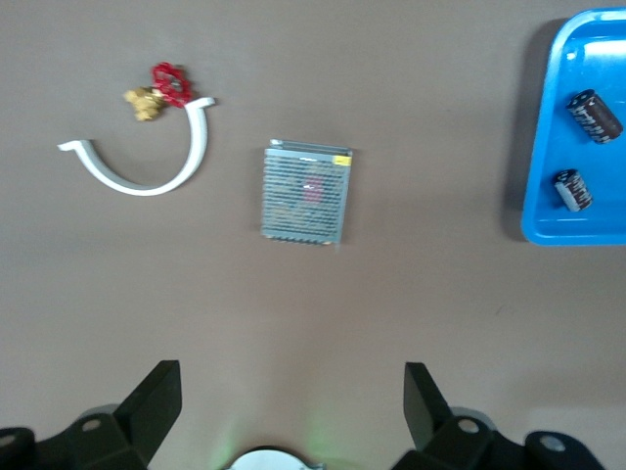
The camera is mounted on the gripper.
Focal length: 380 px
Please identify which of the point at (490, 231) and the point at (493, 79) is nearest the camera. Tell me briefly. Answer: The point at (493, 79) is nearer.
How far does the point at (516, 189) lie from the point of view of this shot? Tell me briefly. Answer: Its depth is about 48.9cm.
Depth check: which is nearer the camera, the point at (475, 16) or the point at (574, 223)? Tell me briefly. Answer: That would be the point at (475, 16).
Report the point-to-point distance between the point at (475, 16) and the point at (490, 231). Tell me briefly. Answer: 26.2cm
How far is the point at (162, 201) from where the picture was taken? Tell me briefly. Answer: About 50.9cm from the camera.
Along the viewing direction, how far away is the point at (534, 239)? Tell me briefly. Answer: 48.0cm, roughly.
